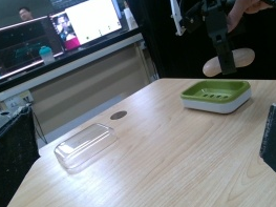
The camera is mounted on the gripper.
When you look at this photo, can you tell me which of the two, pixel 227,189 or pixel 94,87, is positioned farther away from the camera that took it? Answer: It's pixel 94,87.
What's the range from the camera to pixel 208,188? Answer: Somewhere near 12.1 inches.
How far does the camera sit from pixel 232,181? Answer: 12.0 inches or so.
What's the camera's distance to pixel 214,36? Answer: About 14.6 inches.
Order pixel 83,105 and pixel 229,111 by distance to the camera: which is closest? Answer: Closer: pixel 229,111
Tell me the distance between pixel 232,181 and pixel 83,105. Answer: It comes to 54.9 inches.
